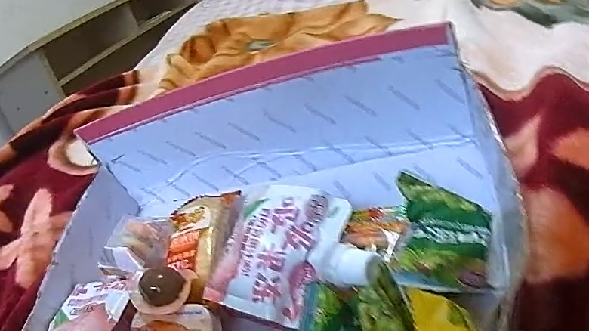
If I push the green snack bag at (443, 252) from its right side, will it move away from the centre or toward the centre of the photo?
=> toward the centre
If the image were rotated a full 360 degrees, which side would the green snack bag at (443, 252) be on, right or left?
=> right
